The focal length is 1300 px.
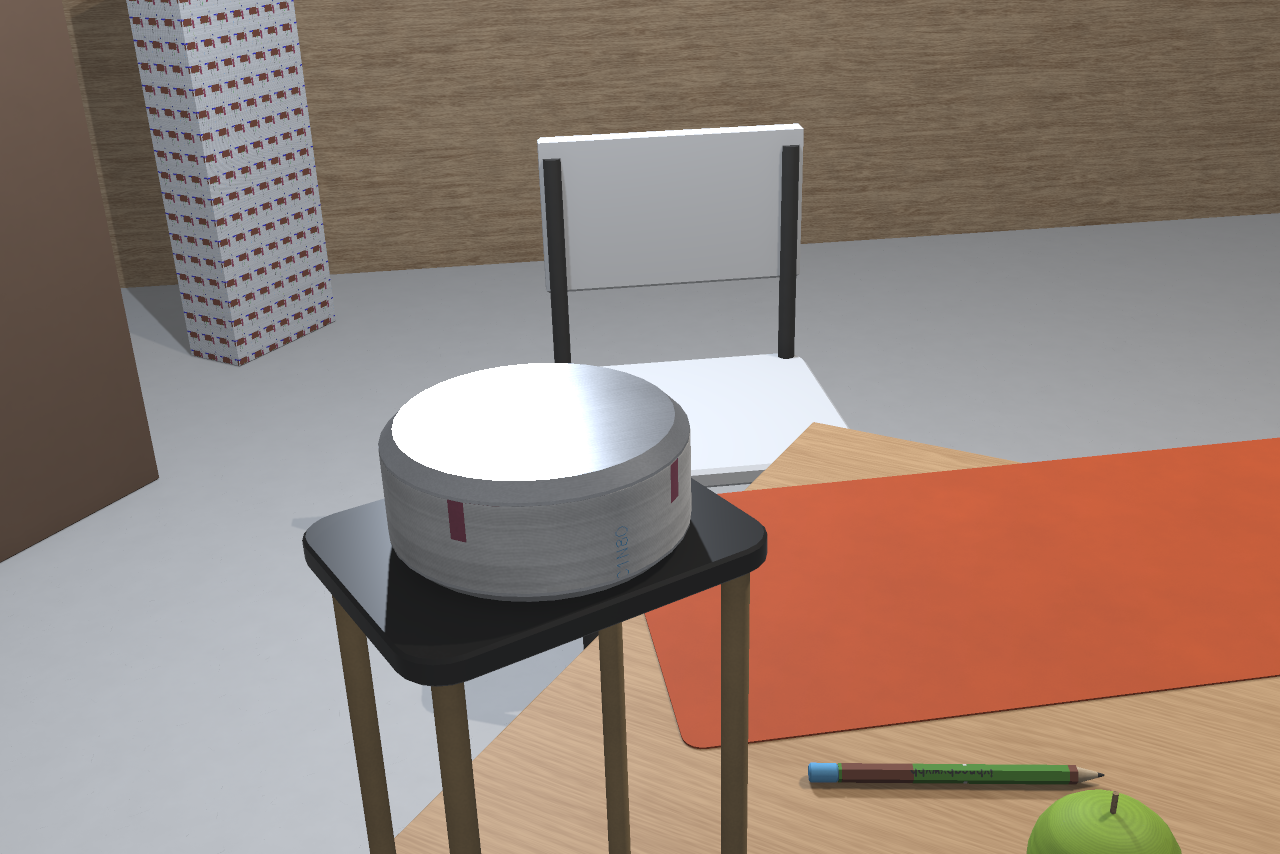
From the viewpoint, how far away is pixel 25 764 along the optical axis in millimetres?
2007

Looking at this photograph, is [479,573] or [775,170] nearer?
[479,573]

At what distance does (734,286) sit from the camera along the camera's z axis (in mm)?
3963

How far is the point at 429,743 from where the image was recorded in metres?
2.028

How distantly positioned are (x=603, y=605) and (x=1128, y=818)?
1.058 feet

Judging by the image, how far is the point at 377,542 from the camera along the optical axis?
0.366 m

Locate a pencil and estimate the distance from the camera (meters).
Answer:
(949, 773), 0.650 meters

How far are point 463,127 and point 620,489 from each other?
386.3 centimetres

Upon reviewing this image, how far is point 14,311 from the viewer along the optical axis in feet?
8.160

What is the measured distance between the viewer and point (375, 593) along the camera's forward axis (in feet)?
1.120

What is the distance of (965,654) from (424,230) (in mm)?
3590

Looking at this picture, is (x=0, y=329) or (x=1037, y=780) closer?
(x=1037, y=780)

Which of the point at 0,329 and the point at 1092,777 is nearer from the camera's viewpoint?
the point at 1092,777

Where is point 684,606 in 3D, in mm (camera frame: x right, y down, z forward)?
(28, 111, 806)

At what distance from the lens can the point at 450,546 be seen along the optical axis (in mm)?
330

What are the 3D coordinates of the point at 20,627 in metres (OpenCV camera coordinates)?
(-1.120, 0.362, 2.356)

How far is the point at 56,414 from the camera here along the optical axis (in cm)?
261.3

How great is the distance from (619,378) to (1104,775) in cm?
40.7
